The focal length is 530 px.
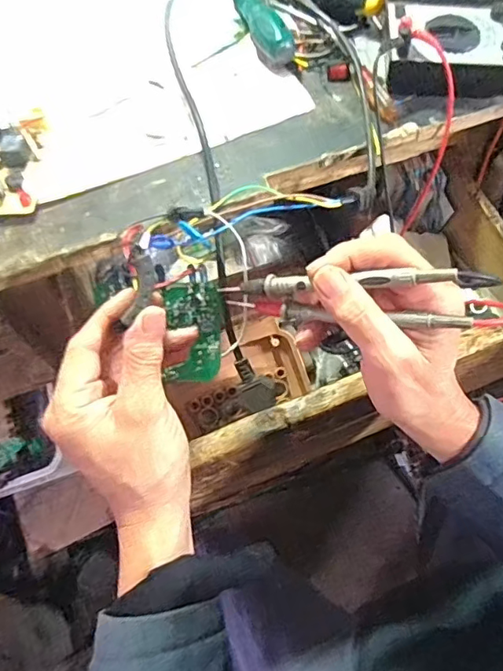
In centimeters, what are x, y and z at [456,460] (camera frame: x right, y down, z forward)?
(13.3, 8.1, 32.8)

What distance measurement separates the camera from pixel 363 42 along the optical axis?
0.47 meters

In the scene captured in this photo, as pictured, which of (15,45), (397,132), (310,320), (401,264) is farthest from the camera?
(15,45)

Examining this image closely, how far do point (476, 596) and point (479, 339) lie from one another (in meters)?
0.28

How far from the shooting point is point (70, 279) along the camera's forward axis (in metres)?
0.48

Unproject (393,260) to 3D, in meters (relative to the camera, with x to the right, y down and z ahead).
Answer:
(0.079, -0.041, 0.281)

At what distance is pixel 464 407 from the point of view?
0.32 metres

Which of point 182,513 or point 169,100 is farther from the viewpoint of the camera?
point 169,100

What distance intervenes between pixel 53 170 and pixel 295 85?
8.25 inches

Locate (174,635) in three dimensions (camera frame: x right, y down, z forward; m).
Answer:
(-0.042, 0.172, 0.320)

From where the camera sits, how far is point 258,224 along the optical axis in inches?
21.90

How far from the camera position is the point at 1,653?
3.225 feet

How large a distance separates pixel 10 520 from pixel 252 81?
0.81 meters

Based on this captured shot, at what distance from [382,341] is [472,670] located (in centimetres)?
32.8

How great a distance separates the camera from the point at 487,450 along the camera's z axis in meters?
0.32

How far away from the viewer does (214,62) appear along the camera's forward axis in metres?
0.47

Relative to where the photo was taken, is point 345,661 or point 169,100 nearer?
point 169,100

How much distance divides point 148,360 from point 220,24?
1.093 feet

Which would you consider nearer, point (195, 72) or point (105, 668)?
point (105, 668)

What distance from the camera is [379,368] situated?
0.938 feet

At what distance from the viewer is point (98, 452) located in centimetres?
32.5

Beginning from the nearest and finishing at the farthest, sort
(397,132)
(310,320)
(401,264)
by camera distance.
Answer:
(401,264) < (310,320) < (397,132)

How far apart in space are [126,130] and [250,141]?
9.8cm
